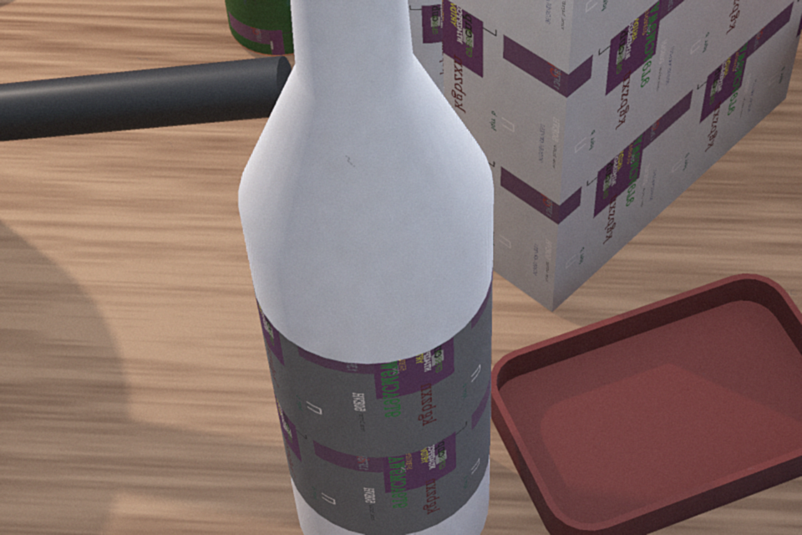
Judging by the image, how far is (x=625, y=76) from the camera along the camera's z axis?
568 millimetres

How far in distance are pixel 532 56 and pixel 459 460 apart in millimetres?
147

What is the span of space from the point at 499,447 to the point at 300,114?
9.45 inches

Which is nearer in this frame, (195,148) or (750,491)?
(750,491)

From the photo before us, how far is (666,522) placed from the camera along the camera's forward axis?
0.577 meters

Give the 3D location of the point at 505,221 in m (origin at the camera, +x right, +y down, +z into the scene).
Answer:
(0.044, -0.019, 0.626)

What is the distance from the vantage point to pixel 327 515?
540 mm

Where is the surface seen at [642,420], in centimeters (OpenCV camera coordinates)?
(9.7, 6.2, 60.7)

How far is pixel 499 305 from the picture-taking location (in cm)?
64.9

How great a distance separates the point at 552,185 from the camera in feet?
1.914

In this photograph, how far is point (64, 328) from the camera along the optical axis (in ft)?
2.133

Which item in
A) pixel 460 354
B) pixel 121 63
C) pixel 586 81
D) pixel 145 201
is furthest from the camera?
pixel 121 63

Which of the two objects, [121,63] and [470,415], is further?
[121,63]

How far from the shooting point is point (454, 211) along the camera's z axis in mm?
424

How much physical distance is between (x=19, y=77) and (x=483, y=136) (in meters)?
0.271

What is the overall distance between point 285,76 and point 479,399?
0.139 meters

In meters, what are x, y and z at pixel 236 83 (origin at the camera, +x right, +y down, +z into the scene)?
(-0.059, -0.066, 0.539)

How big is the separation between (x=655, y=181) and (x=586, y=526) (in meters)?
0.166

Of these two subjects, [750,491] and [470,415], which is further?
[750,491]

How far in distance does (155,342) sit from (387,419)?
0.196 metres

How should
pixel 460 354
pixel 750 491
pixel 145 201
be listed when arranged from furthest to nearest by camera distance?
pixel 145 201
pixel 750 491
pixel 460 354

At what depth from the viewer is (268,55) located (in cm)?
74.3

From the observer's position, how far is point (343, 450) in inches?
19.50
